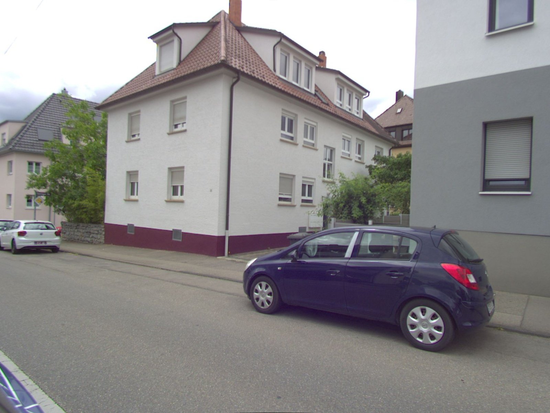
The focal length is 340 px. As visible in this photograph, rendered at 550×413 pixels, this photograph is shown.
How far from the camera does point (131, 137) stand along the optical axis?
1755 centimetres

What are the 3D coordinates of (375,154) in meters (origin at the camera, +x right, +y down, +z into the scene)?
(6.98, -3.55, 23.85)

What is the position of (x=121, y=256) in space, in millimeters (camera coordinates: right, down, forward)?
(-6186, 1960, 13826)

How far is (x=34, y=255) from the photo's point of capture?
14.6 m

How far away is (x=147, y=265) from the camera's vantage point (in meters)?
11.4

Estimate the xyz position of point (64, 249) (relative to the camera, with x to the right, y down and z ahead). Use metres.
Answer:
(-10.54, 2.08, 17.21)

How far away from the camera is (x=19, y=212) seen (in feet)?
97.9

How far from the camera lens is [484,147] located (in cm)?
732

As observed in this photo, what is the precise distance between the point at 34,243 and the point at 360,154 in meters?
18.2

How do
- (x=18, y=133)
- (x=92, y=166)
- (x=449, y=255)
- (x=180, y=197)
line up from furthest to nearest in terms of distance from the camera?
(x=18, y=133)
(x=92, y=166)
(x=180, y=197)
(x=449, y=255)

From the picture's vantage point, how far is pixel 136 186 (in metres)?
17.2

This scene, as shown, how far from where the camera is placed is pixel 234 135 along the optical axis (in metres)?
13.4

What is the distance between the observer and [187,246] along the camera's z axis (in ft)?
45.6

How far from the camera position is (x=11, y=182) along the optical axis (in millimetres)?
30056

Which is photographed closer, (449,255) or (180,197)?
(449,255)

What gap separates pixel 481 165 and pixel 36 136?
118ft

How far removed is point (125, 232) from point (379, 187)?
12.9m

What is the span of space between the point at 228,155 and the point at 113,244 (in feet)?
30.6

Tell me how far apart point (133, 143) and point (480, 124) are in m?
15.0

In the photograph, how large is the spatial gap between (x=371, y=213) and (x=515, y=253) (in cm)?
415

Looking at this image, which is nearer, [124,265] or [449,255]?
[449,255]

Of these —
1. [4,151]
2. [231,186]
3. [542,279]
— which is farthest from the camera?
[4,151]

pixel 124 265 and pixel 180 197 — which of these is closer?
pixel 124 265
